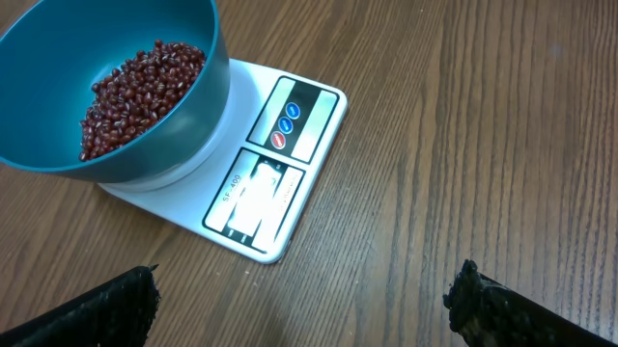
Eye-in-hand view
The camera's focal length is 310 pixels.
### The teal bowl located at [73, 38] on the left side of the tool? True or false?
True.

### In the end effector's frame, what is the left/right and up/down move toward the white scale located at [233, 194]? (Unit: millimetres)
The alignment correction needed for the white scale located at [233, 194] in gripper coordinates is 58 millimetres to the left and 45 millimetres down.

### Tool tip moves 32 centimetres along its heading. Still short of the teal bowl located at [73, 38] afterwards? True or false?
False.

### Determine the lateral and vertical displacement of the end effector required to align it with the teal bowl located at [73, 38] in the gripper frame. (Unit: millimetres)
To line the gripper up with the teal bowl located at [73, 38] in its own frame, it should move 190 millimetres to the left and 61 millimetres up.

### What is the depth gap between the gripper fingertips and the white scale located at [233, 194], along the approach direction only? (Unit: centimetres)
Ignoring sideways offset, the white scale located at [233, 194] is ahead of the fingertips along the gripper's axis by 13.5 centimetres.

